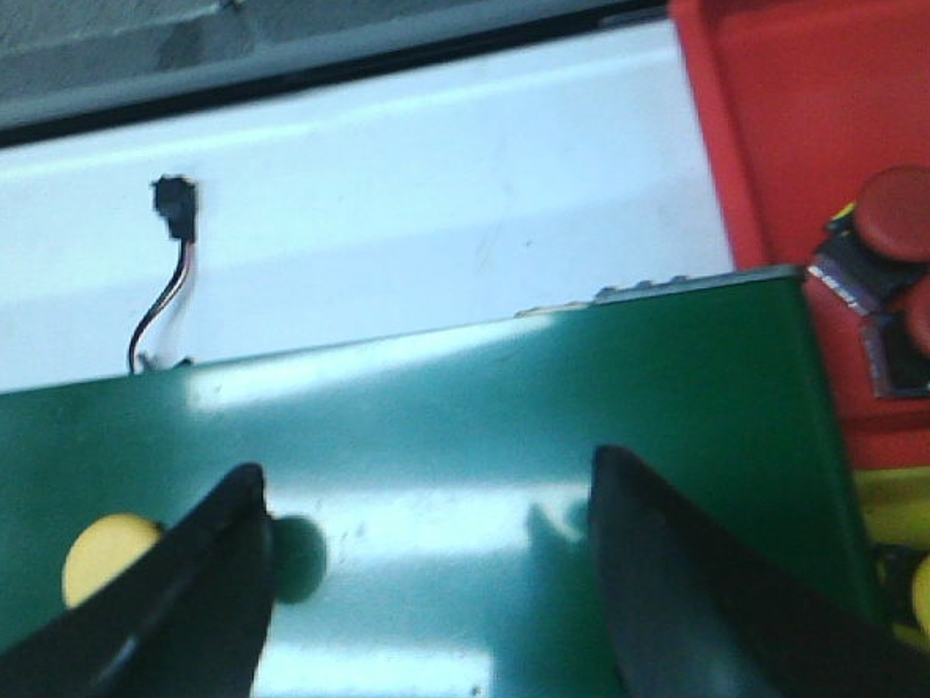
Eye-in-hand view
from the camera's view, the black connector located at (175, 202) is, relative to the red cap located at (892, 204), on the left.
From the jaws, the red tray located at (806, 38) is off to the right as seen in the photo.
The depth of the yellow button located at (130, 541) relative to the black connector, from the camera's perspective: closer.
